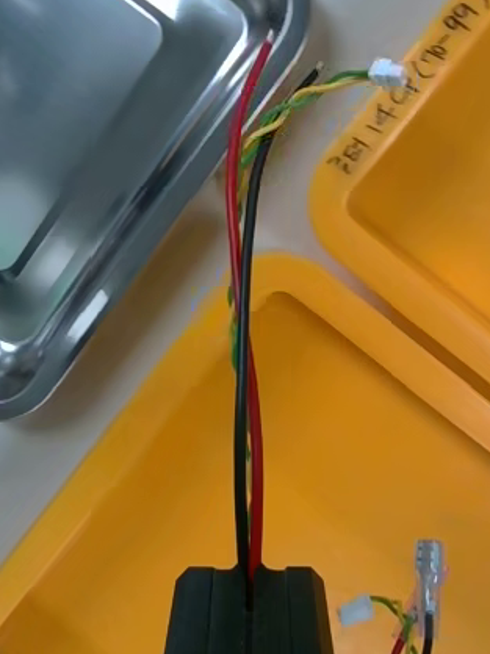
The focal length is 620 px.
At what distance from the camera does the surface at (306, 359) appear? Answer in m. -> 0.299
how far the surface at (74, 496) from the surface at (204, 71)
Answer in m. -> 0.194
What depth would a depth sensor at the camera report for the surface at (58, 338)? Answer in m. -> 0.291
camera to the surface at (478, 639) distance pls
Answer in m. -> 0.321
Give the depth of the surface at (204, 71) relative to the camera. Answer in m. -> 0.276
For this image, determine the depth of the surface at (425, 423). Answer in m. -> 0.301
